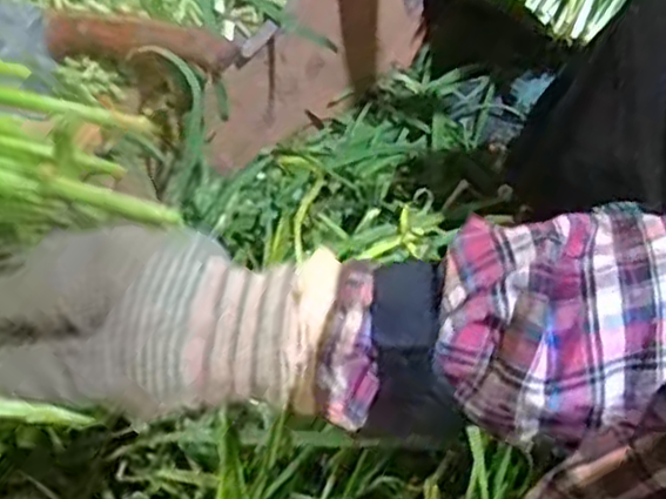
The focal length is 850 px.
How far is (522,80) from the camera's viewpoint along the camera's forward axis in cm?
81.5

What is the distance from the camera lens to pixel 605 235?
1.121ft

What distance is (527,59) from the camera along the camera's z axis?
80.8cm

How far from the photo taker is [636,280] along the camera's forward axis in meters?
0.297

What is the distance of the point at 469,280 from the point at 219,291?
0.297 ft

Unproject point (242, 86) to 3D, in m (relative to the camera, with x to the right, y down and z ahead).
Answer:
(-0.067, -0.124, 0.647)

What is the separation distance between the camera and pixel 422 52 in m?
0.838

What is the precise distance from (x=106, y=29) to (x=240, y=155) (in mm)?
171

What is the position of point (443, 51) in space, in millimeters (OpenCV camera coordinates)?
(116, -210, 876)

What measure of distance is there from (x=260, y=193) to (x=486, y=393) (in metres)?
0.402

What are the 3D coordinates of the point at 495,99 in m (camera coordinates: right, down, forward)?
(0.159, -0.148, 0.813)

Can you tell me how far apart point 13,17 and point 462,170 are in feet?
1.178

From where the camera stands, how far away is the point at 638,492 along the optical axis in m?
0.392

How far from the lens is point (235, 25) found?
0.593 m

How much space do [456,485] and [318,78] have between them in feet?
1.189

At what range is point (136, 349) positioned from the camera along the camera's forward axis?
0.309 meters

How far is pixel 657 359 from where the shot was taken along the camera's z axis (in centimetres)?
28.7

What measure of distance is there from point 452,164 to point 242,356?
44.2 centimetres
